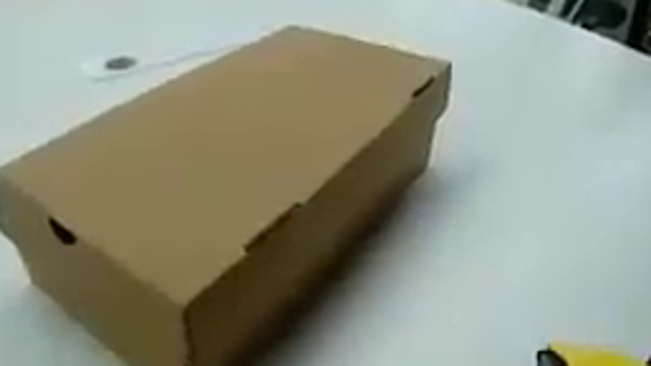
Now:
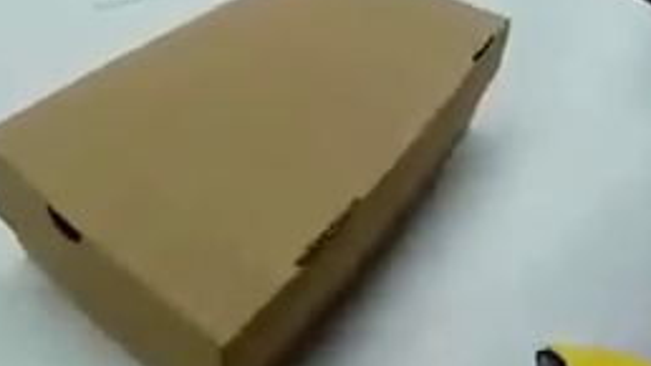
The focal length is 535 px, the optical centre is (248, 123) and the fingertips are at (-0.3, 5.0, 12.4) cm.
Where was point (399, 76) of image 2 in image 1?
[345, 112]
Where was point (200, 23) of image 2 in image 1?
[179, 81]
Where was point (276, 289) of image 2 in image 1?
[229, 265]
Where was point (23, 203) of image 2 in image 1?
[29, 220]
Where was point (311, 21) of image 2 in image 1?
[276, 76]
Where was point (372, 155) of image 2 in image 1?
[316, 170]
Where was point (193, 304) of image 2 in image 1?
[162, 281]
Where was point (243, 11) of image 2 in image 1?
[217, 70]
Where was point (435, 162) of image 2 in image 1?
[390, 186]
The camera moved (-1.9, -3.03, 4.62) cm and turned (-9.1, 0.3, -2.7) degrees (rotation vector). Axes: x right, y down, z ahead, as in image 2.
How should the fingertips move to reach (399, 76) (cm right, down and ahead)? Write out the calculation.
Same point in image 1: (345, 112)
Lens distortion: small
Corrected for the turn = (345, 112) rotated by (9.1, -0.3, 2.7) degrees = (346, 31)
Shift in x = 346 - 399 = -53 px
Pixels from centre = 346 - 248 = 98 px
Depth = (focal length · move right - pixels from centre · move ahead) / shift = (535 · (-1.9) - 98 · 4.62) / (-53) = (-1016.5 - 452.76) / (-53) = -1469.26 / (-53) = 27.7 cm
Right of the camera ≈ 8.1 cm
Down from the camera ≈ -2.5 cm
From the fingertips = (right, down, depth) - fingertips = (8.1, -2.5, 27.7) - (-0.3, 5.0, 12.4) = (8.4, -7.5, 15.3) cm
Between the fingers? no
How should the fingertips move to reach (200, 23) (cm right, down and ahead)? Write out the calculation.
Same point in image 1: (179, 81)
Lens distortion: small
Corrected for the turn = (179, 81) rotated by (9.1, -0.3, 2.7) degrees = (178, -10)
Shift in y = -10 - 23 = -33 px
Pixels from centre = -10 - 123 = -133 px
Depth = (focal length · move down - pixels from centre · move ahead) / shift = (535 · (-3.03) - (-133) · 4.62) / (-33) = (-1621.05 - (-614.46)) / (-33) = -1006.59 / (-33) = 30.5 cm
Right of the camera = (x - centre x) · depth / focal length = (200 - 248) · 30.5 / 535 = -2.7 cm
Down from the camera = (y - centre y) · depth / focal length = (23 - 123) · 30.5 / 535 = -5.7 cm
From the fingertips = (right, down, depth) - fingertips = (-2.7, -5.7, 30.5) - (-0.3, 5.0, 12.4) = (-2.4, -10.7, 18.1) cm
Between the fingers? no
